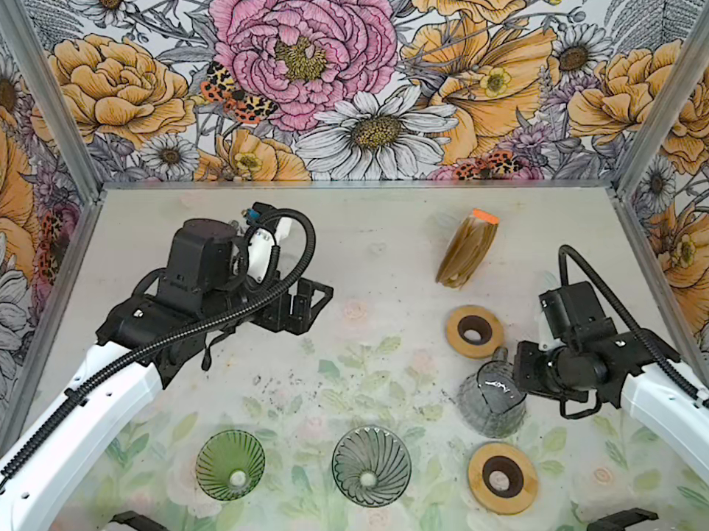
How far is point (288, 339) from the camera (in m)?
0.999
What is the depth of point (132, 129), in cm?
118.3
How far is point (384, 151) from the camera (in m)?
1.227
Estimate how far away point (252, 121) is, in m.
1.162
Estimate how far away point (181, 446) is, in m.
0.879
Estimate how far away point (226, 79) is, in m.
1.087
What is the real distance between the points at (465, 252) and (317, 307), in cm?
43.9
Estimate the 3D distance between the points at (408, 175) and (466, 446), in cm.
62.2
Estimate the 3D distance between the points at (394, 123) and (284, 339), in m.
0.503
